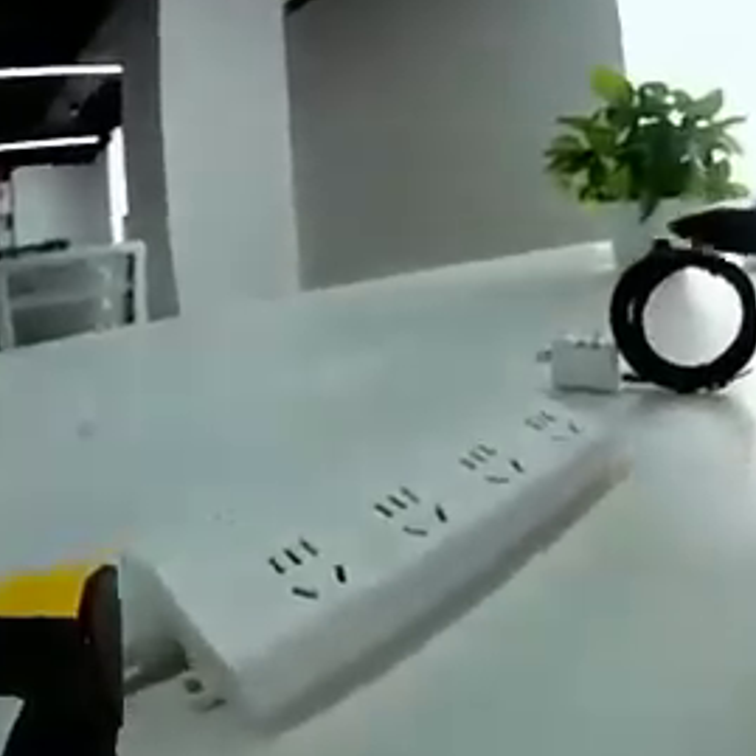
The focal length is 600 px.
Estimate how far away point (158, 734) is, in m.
0.113
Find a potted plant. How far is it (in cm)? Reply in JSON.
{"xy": [650, 150], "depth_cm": 88.1}
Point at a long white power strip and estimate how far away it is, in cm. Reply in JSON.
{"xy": [288, 619], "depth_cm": 13.6}
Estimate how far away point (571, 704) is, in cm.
12.5
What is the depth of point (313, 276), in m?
3.616
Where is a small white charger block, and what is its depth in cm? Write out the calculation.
Position in the image: (583, 361)
Edge pixels: (549, 363), (619, 363)
Apparent span = 619 - 549 = 70 px
Real span ≈ 4.8 cm
Depth = focal length × real span / apparent span = 600 × 4.8 / 70 = 41.1 cm
